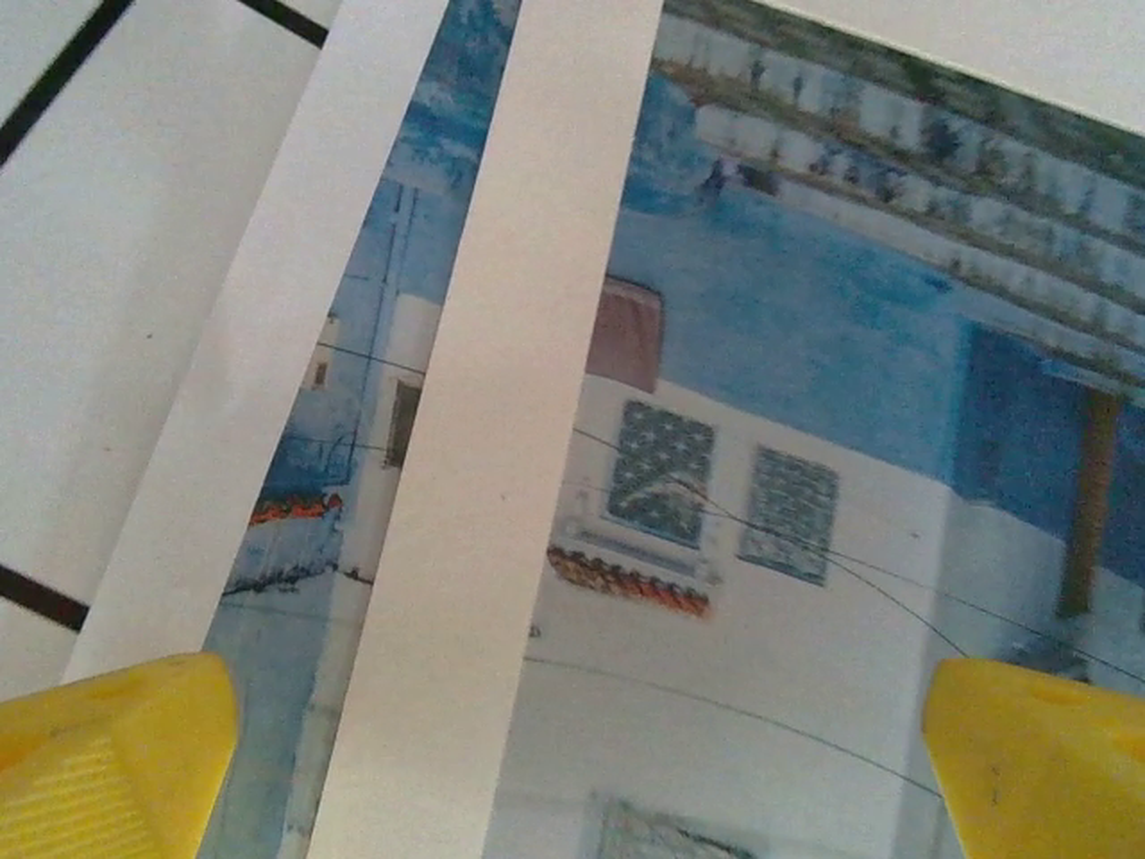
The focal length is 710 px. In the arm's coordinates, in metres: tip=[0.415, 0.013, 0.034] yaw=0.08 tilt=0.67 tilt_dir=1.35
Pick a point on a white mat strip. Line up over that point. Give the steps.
White mat strip: pixel (482, 501)
Where the gripper would land: (549, 668)
Gap right in the image ≈ -0.012 m
Gap up in the image ≈ 0.026 m
Image right, in the arm's axes = (cos(yaw), sin(yaw)) = (cos(0.08), sin(0.08)) = (0.997, 0.080)
Image up, in the arm's axes = (-sin(yaw), cos(yaw)) = (-0.080, 0.997)
Move = gap right × image right + gap up × image up = -0.012 × (0.997, 0.080) + 0.026 × (-0.080, 0.997) = (-0.014, 0.025) m
Target = tip + move = (0.415, 0.013) + (-0.014, 0.025) = (0.401, 0.038) m
Distance to move = √((-0.014)² + 0.025²) = 0.029 m
Lined up before moving (within 0.02 m)? 0.029 ≥ 0.02, so no
